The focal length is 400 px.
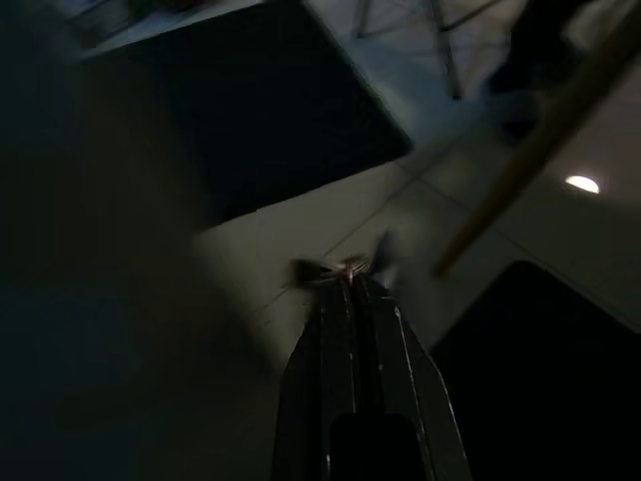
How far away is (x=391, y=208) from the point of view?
98.1cm

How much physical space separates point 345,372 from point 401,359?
0.035 feet

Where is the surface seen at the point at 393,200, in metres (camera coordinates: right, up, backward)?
(0.178, 0.098, -0.994)

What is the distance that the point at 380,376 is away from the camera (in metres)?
0.070

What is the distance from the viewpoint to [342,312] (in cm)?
8.7

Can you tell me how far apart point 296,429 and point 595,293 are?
0.985 metres

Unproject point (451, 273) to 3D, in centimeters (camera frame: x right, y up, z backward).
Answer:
(28.7, -7.2, -88.5)

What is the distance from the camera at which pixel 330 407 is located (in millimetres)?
67

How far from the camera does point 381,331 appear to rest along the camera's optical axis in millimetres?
79

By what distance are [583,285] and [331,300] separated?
37.61 inches

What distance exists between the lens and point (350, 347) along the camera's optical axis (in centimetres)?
7.8

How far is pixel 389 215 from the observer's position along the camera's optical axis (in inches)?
38.24

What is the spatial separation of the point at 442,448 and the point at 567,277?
956 mm

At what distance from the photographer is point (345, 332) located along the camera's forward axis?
0.081 meters

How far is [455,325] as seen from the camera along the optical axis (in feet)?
2.725

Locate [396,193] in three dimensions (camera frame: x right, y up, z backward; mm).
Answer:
(187, 117, -1005)
